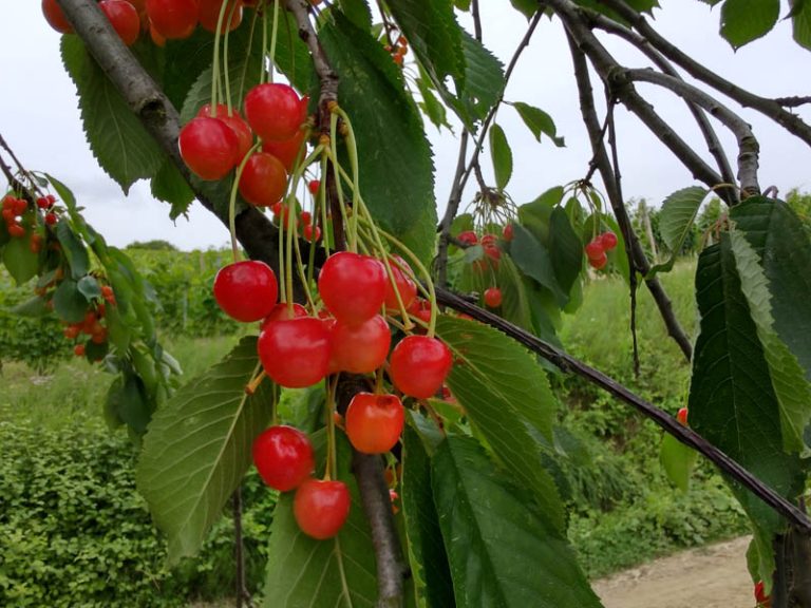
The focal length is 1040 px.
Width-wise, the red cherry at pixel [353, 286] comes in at 2.1 centimetres.
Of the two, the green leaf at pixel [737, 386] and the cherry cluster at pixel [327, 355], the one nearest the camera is the cherry cluster.
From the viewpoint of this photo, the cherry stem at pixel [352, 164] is 32.4 centimetres away.
